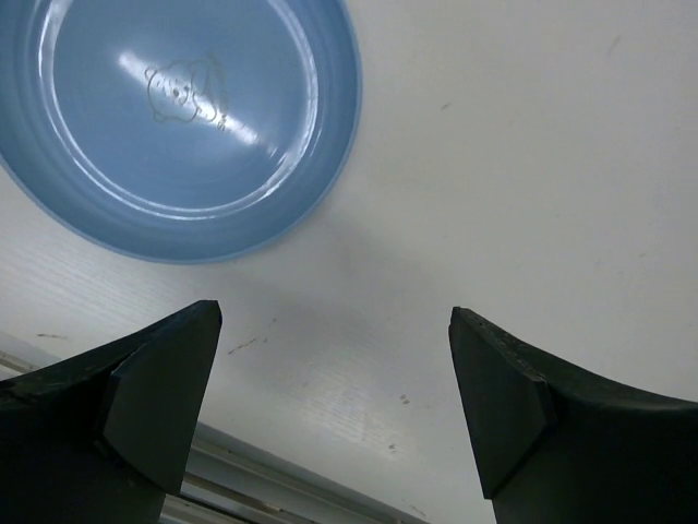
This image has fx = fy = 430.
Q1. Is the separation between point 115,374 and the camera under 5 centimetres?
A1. nope

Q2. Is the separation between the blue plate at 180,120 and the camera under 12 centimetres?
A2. nope

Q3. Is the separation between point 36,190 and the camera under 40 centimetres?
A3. yep

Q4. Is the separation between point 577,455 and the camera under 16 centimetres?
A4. yep

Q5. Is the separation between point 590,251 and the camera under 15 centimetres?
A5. nope

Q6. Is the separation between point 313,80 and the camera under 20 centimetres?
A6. nope

